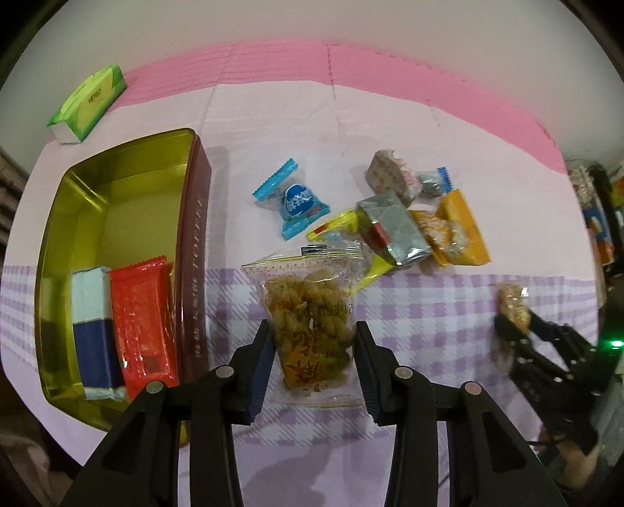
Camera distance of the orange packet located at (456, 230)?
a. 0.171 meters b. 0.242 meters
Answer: a.
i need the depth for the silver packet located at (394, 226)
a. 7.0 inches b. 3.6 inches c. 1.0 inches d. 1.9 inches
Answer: a.
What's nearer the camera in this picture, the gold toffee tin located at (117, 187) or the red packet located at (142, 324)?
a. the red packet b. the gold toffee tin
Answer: a.
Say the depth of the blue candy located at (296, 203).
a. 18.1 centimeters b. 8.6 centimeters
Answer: a.
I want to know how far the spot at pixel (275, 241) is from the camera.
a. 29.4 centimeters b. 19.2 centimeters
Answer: b.
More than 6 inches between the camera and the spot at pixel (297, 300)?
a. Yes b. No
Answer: b.
